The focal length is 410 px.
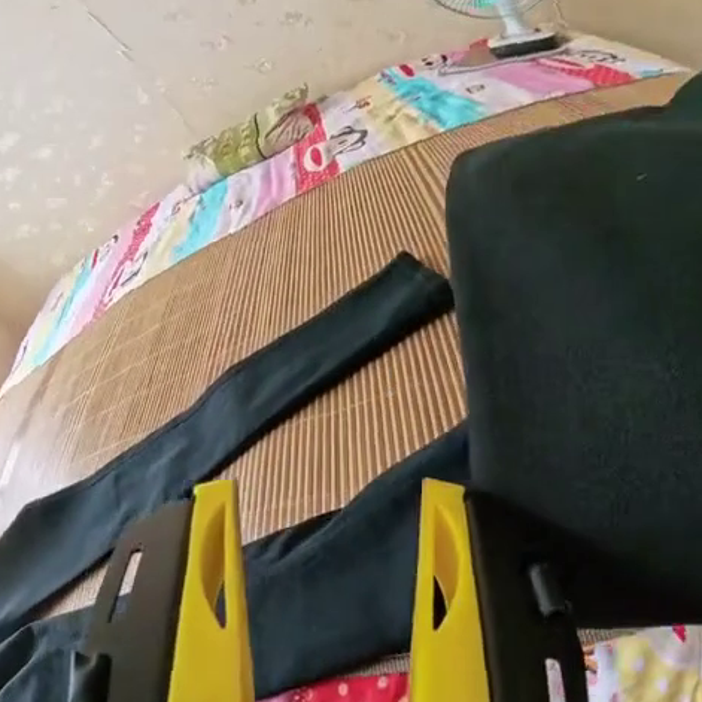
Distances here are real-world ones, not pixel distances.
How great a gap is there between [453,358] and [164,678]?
32.6cm

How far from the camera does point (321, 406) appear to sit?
1.234 feet

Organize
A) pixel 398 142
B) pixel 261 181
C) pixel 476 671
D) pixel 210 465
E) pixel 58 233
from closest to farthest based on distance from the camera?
pixel 476 671 → pixel 210 465 → pixel 398 142 → pixel 261 181 → pixel 58 233

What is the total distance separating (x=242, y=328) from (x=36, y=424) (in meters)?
0.568

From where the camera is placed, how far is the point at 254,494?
33.5 centimetres

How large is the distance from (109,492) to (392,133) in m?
0.820

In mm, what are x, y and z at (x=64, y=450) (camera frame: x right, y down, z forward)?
(-474, 133, 578)

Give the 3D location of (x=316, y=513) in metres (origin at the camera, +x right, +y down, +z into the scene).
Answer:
(-0.026, 0.121, 0.296)

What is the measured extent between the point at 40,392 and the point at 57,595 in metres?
0.643

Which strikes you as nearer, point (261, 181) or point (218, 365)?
point (218, 365)

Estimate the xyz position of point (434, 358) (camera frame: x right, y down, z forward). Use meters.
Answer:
(0.071, 0.005, 0.360)

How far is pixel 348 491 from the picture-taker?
300 mm

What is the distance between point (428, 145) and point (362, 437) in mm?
584

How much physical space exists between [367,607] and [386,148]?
78.0cm

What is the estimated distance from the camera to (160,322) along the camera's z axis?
69.7 cm

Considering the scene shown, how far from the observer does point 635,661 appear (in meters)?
0.149

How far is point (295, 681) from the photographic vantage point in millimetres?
200

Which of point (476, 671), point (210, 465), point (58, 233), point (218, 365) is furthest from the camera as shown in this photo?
point (58, 233)

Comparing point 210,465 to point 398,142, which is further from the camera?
point 398,142

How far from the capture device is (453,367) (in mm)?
344

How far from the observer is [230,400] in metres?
0.431

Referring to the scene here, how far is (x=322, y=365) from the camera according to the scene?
15.76 inches

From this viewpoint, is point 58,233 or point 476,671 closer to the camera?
point 476,671
